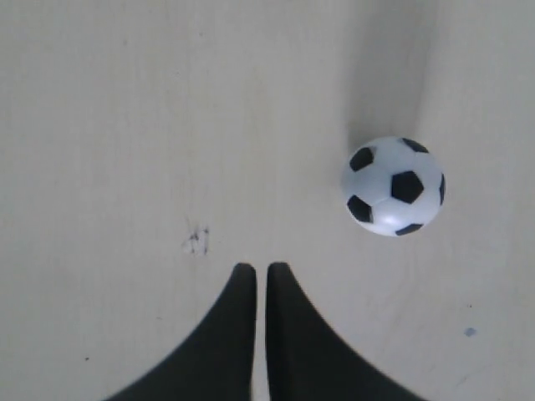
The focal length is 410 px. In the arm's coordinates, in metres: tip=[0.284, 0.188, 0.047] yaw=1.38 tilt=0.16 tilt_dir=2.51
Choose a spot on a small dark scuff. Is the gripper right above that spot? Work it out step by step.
Small dark scuff: at (196, 241)
Going straight down, the gripper lands at: (255, 234)
Gap right in the image ≈ -0.023 m
Gap up in the image ≈ -0.002 m
Image right, in the arm's axes = (cos(yaw), sin(yaw)) = (cos(1.38), sin(1.38)) = (0.190, 0.982)
Image up, in the arm's axes = (-sin(yaw), cos(yaw)) = (-0.982, 0.190)
Move = gap right × image right + gap up × image up = -0.023 × (0.190, 0.982) + (-0.002) × (-0.982, 0.190) = (-0.002, -0.023) m
Goal = tip + move = (0.284, 0.188) + (-0.002, -0.023) = (0.282, 0.165) m
Distance to move = √((-0.002)² + (-0.023)²) = 0.023 m
Lined up (within 0.02 m)? 0.023 ≥ 0.02, so no
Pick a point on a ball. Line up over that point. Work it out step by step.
Ball: at (393, 186)
Going straight down, the gripper lands at: (255, 234)
Gap right in the image ≈ 0.042 m
Gap up in the image ≈ 0.029 m
Image right, in the arm's axes = (cos(yaw), sin(yaw)) = (cos(1.38), sin(1.38)) = (0.190, 0.982)
Image up, in the arm's axes = (-sin(yaw), cos(yaw)) = (-0.982, 0.190)
Move = gap right × image right + gap up × image up = 0.042 × (0.190, 0.982) + 0.029 × (-0.982, 0.190) = (-0.020, 0.047) m
Goal = tip + move = (0.284, 0.188) + (-0.020, 0.047) = (0.264, 0.235) m
Distance to move = √((-0.020)² + 0.047²) = 0.051 m
Lined up to begin with (within 0.02 m)? 0.051 ≥ 0.02, so no
